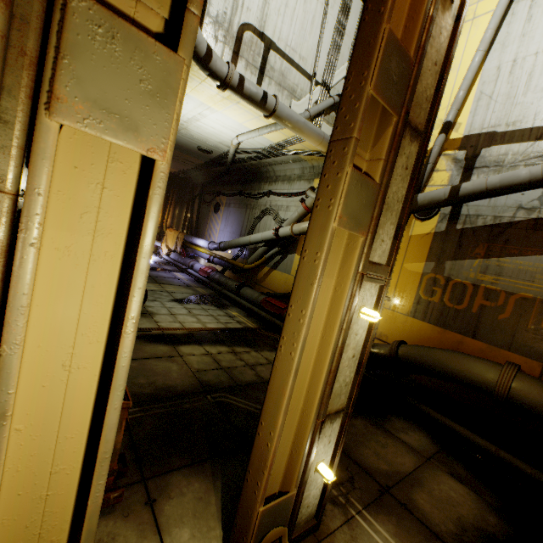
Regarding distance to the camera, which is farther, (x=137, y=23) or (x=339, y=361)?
(x=339, y=361)

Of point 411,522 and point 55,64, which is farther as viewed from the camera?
point 411,522

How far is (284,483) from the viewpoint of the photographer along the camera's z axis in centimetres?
270

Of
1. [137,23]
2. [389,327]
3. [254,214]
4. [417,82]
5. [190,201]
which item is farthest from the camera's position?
[190,201]

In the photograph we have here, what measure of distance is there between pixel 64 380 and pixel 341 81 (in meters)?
11.3

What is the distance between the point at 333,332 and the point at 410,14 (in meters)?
2.81

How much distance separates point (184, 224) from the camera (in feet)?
77.3

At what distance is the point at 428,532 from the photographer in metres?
3.45

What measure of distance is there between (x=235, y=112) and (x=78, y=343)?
9.72 meters

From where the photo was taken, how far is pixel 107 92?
1110mm

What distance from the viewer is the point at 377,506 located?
3645 mm

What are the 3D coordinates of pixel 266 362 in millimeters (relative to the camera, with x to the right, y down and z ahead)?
(-125, 2446, 7281)

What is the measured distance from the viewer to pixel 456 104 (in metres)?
7.63

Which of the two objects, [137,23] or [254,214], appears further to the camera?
[254,214]

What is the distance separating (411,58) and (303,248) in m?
1.79

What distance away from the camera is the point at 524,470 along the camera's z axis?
4.86 metres

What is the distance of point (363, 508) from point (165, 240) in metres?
22.1

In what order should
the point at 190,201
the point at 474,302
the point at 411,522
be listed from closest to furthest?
the point at 411,522 < the point at 474,302 < the point at 190,201

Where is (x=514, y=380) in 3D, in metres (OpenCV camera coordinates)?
(4.92, 2.21, 5.50)

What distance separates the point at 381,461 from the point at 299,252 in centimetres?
888

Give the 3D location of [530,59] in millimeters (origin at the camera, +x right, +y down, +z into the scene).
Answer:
(6582, -5376, 6895)

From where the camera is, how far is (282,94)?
8172 millimetres

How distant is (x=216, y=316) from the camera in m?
10.3
